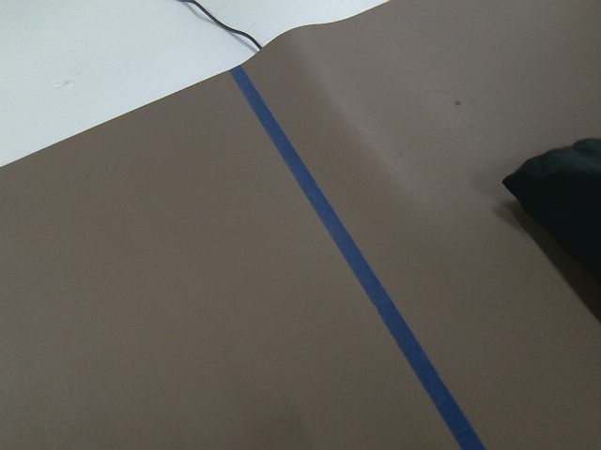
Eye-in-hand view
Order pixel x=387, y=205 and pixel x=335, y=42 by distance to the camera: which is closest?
pixel x=387, y=205
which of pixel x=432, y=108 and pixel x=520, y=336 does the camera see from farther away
That would be pixel x=432, y=108.
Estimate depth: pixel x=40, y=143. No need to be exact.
About 456 mm from the camera.
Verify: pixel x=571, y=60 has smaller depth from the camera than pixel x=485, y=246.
No
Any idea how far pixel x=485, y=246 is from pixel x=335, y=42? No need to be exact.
Best guess: 193 mm.
